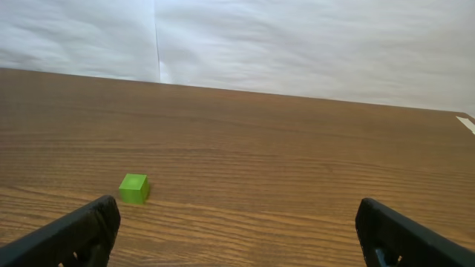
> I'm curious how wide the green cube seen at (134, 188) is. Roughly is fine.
0.03 meters
